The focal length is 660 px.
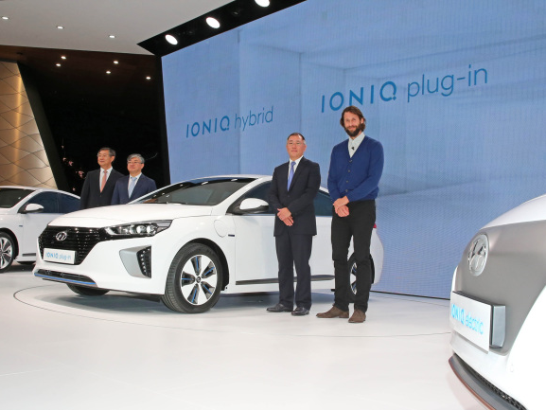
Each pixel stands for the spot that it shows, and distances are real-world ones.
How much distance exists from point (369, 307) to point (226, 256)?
5.64 feet

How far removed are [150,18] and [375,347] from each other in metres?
7.84

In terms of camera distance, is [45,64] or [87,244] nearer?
[87,244]

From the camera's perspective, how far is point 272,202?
5.64m

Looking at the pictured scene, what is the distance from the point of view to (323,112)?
338 inches

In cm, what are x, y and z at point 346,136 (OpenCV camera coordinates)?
(93, -86, 829)

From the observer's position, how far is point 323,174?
8.49 m

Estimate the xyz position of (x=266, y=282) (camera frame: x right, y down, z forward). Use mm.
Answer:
(-59, 686, 5812)

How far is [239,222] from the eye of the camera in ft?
18.6

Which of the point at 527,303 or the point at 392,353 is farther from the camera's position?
the point at 392,353

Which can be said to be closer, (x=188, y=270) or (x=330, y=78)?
(x=188, y=270)

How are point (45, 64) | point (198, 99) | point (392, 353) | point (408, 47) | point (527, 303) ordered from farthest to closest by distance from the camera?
point (45, 64), point (198, 99), point (408, 47), point (392, 353), point (527, 303)

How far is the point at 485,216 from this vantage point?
668cm

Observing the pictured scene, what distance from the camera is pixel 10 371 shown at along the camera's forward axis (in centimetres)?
320

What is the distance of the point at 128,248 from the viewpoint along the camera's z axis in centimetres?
508

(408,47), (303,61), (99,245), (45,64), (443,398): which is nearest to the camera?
(443,398)

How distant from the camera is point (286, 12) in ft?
30.3

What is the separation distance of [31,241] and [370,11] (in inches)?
212

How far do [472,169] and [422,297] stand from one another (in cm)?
153

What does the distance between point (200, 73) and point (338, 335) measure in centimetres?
716

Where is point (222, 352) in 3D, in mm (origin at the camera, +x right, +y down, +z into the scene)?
(-295, 869, 3864)

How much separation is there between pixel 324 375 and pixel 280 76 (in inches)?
257

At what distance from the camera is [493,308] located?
1.86 m
